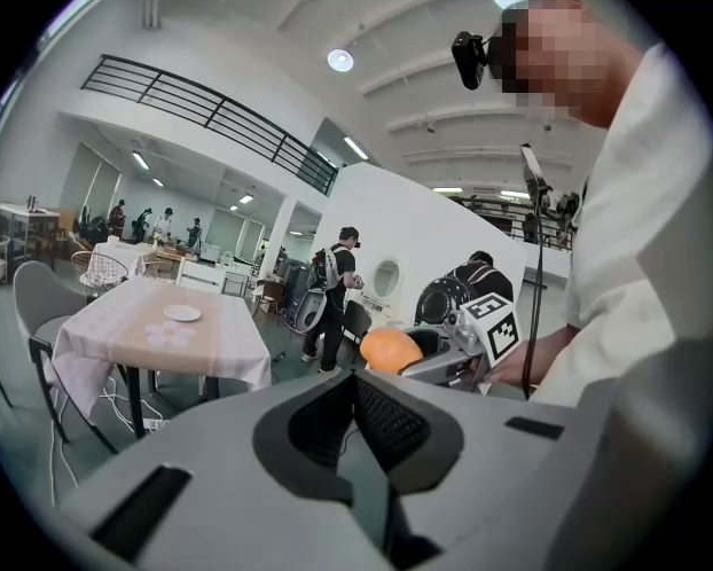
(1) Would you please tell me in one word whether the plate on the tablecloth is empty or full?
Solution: Empty.
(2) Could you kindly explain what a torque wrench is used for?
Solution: A torque wrench is used to tighten a bolt or nut to a specific torque.
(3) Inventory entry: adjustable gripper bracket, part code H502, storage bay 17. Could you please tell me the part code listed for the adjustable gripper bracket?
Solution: The part code listed for the bracket is H502.
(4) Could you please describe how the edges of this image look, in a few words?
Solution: Dark, rounded and distorted, like a fisheye view.
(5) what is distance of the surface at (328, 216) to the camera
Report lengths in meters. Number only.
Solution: 3.86
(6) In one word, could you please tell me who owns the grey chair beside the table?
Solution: Unknown; a photo can't show who owns the chair.
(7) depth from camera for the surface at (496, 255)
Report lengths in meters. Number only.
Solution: 1.77
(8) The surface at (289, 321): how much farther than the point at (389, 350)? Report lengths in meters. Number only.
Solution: 2.56
